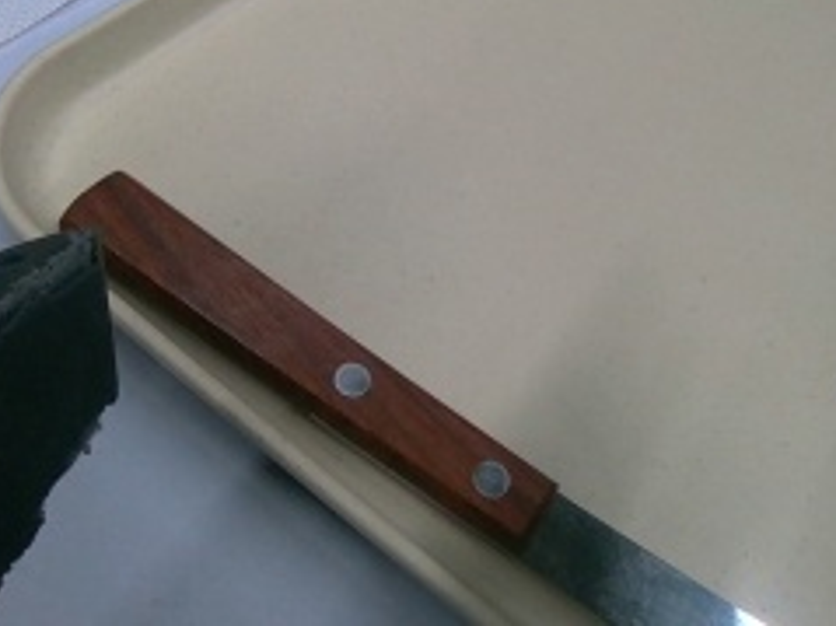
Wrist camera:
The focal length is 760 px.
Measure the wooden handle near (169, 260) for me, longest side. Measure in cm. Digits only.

9.7

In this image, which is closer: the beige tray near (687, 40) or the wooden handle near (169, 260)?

wooden handle

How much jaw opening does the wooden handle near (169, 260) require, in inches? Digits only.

0.5

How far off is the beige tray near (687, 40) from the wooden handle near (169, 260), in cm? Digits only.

14.9

